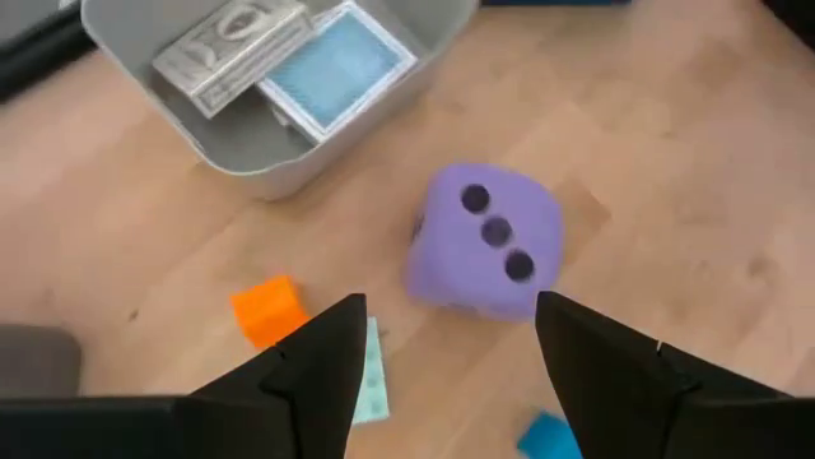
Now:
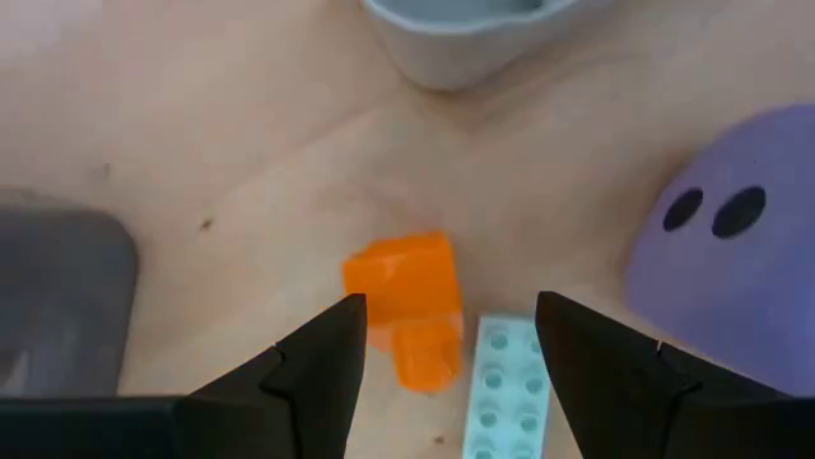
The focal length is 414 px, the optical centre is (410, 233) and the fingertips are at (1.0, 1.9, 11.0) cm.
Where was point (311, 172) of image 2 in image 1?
[203, 264]
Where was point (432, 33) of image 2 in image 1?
[246, 175]
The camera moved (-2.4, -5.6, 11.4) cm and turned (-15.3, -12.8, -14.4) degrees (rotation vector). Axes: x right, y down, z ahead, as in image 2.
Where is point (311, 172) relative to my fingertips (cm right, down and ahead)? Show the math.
In image 1: (203, 264)
Lens distortion: small
Corrected for the turn = (203, 264) rotated by (15.3, 12.8, 14.4) degrees = (316, 116)
Parallax in y = 116 - 172 = -56 px
Pixels from centre = 116 - 233 = -117 px
Depth = (focal length * move down - pixels from centre * move ahead) / parallax = (414 * (-5.6) - (-117) * 11.4) / (-56) = (-2318.4 - (-1333.8)) / (-56) = -984.6 / (-56) = 17.6 cm
Right of the camera = (x - centre x) * depth / focal length = (311 - 410) * 17.6 / 414 = -4.2 cm
Down from the camera = (y - centre y) * depth / focal length = (172 - 233) * 17.6 / 414 = -2.6 cm
Offset = (right, down, depth) - fingertips = (-4.2, -2.6, 17.6) - (1.0, 1.9, 11.0) = (-5.2, -4.5, 6.6) cm
If I closed now, would that point be between the fingertips? no
